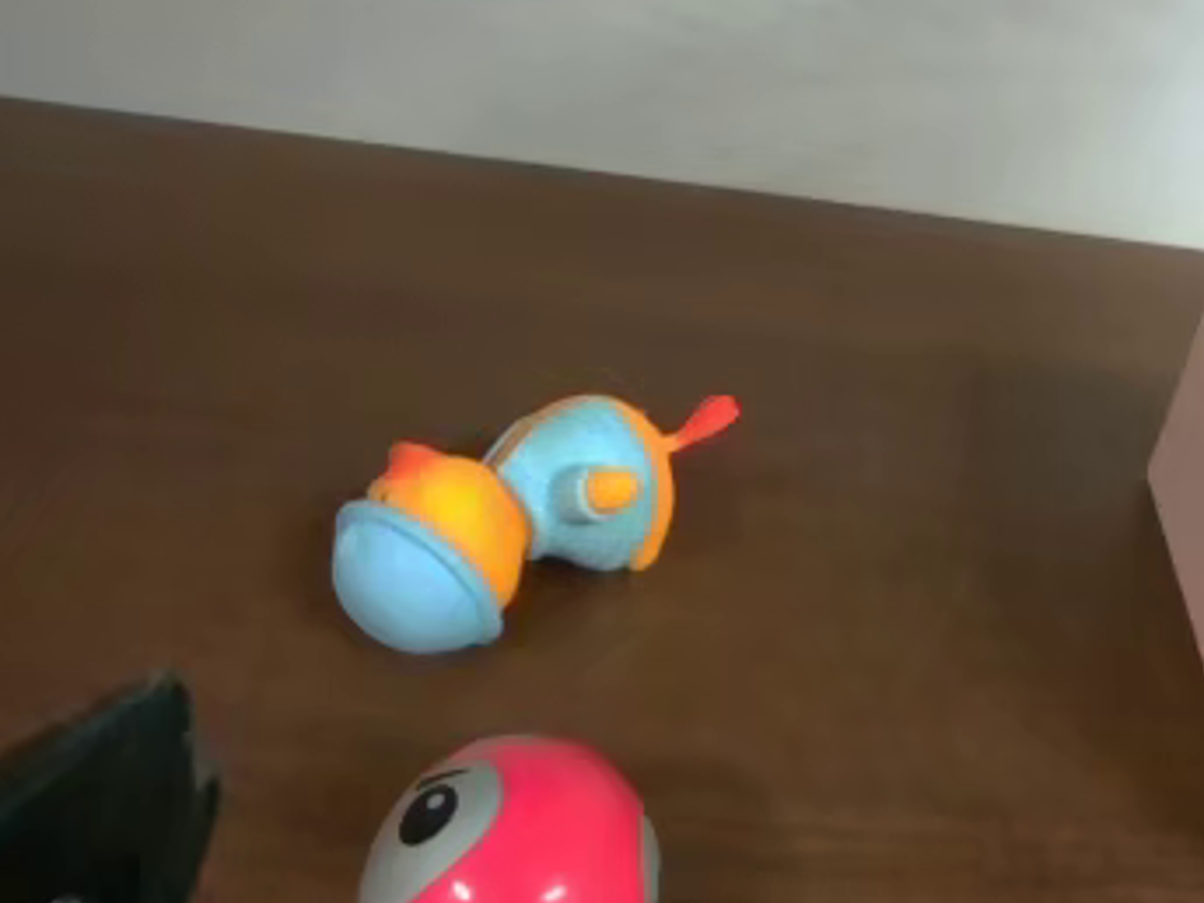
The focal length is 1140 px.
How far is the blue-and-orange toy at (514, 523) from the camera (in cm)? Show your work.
True size ≈ 9.8 cm
Opposite edges: (335, 572), (669, 482)
Apparent size = √((669 − 335)² + (572 − 482)²) = 346 px
Distance = focal length × true size ÷ apparent size = 1140 × 9.8 ÷ 346 = 32.3 cm
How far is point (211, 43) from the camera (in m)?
0.614
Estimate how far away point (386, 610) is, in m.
0.304
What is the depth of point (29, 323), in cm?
44.3
